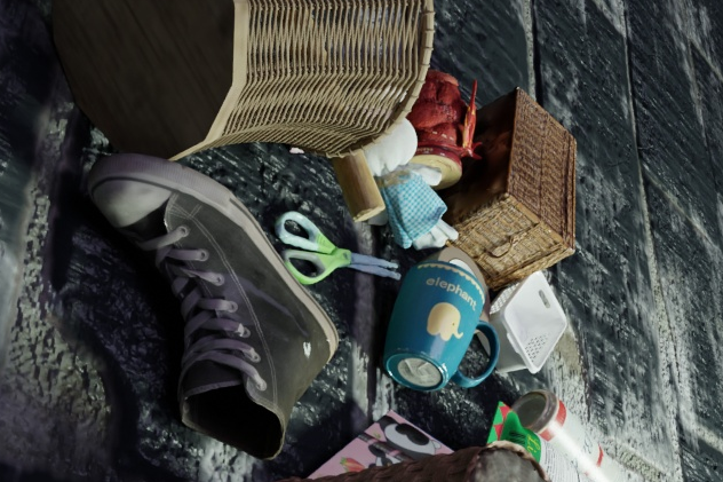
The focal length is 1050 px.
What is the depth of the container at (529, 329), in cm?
117.3
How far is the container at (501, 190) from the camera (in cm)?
118.5
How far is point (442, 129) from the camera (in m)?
1.065
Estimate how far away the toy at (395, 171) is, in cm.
103.0
